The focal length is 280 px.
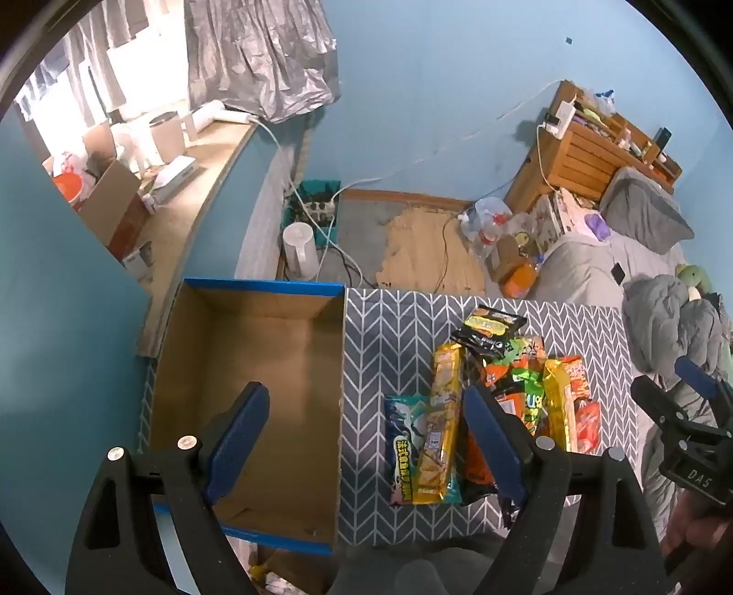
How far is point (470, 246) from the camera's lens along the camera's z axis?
1374mm

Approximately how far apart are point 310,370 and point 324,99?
0.817 metres

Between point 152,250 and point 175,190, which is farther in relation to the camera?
point 175,190

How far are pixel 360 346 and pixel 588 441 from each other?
41.6 cm

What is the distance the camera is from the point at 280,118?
0.690m

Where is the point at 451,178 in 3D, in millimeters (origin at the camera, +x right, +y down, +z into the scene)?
(458, -680, 1323)

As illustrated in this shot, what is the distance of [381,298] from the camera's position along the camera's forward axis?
0.442 metres

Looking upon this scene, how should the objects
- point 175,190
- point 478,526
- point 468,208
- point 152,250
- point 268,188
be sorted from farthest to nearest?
point 468,208, point 268,188, point 175,190, point 152,250, point 478,526

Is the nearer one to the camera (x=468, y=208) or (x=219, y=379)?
(x=219, y=379)

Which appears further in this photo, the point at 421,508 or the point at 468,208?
the point at 468,208

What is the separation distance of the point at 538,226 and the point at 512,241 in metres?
0.175

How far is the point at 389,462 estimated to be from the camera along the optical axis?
1.103ft

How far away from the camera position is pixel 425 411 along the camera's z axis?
35.7 cm

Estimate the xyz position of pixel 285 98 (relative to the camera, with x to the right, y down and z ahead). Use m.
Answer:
(-0.242, -0.646, 0.668)

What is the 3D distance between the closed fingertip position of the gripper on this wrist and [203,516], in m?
0.096

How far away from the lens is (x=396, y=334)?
16.47 inches

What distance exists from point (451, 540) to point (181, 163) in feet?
2.932

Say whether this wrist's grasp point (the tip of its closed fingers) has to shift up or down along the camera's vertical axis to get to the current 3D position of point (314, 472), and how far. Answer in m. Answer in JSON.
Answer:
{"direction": "down", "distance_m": 0.182}

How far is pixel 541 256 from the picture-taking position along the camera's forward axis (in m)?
1.058

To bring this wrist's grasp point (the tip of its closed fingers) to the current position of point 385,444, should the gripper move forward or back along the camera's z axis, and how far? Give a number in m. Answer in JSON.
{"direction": "forward", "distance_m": 0.215}

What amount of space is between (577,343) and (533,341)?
16.5 centimetres

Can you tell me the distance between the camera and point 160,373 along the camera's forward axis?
26.5 centimetres

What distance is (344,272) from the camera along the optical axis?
1272 mm

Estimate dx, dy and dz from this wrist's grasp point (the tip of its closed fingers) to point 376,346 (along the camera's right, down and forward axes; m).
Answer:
(0.018, 0.022, 0.278)

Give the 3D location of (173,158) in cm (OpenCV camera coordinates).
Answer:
(-51.1, -40.1, 54.8)

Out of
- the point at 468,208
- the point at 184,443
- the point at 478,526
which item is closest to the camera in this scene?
the point at 184,443
